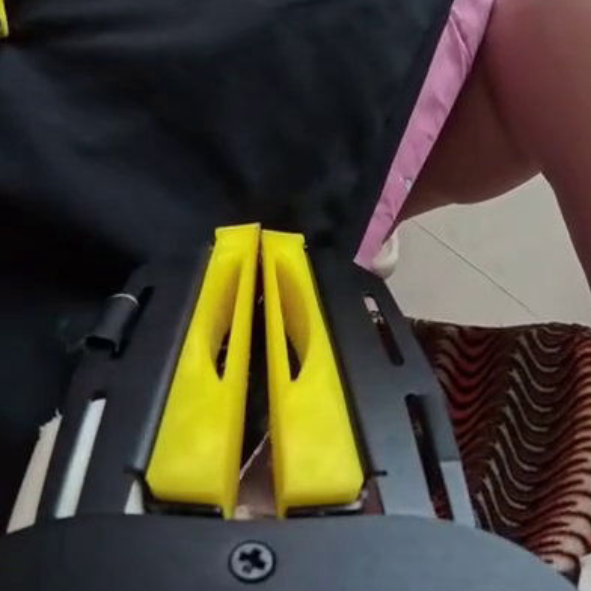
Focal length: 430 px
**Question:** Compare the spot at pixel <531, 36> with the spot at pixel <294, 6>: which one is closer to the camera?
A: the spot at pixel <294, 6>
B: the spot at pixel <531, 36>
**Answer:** A

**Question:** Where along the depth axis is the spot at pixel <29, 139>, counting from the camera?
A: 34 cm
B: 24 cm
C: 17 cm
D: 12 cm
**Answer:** C

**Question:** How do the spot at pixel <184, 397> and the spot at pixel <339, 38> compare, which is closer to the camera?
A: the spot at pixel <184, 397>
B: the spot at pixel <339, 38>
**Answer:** A

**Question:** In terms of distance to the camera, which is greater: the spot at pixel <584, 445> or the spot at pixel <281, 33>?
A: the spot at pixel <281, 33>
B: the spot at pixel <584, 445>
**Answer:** B

